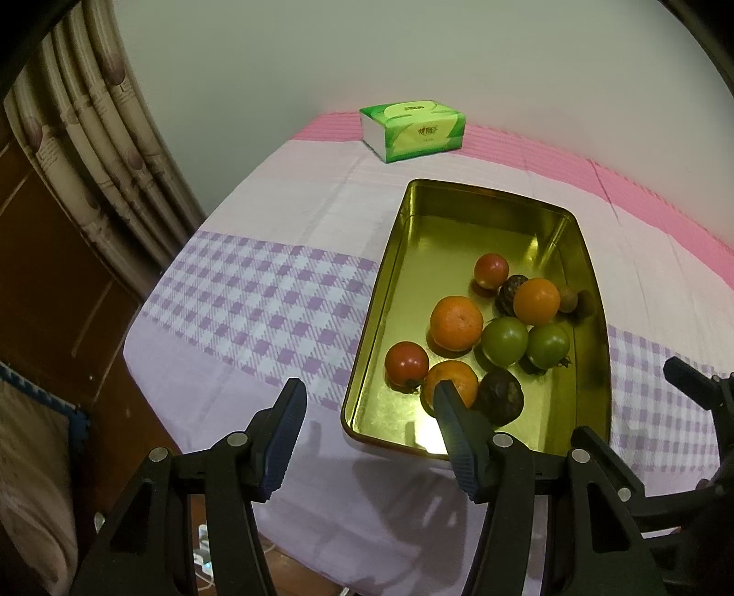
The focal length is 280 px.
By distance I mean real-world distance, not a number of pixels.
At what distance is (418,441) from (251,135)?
806 millimetres

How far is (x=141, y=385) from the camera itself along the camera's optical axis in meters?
0.221

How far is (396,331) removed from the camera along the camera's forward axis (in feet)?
0.755

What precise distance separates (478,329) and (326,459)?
14.7 centimetres

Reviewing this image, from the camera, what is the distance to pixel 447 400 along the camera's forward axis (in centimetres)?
10.1

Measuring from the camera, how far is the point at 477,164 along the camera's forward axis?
14.25 inches

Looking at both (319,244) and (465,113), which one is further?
(465,113)

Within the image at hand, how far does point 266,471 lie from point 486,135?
0.567 metres

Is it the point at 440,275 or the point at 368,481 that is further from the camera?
the point at 440,275

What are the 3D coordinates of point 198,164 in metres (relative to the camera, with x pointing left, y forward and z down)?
(0.596, 0.766, -0.510)

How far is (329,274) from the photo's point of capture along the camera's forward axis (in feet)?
0.879

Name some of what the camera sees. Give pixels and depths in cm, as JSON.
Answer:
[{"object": "dark fruit", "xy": [513, 292], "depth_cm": 20.3}, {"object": "tissue pack", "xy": [413, 130], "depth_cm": 33.6}]

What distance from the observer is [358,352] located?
172 millimetres

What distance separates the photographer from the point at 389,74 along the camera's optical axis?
40.8 centimetres

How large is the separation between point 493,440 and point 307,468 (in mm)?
152

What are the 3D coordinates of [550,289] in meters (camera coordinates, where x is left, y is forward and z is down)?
(-0.132, 0.174, -0.015)

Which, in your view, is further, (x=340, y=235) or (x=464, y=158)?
(x=464, y=158)

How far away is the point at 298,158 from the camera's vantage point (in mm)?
406
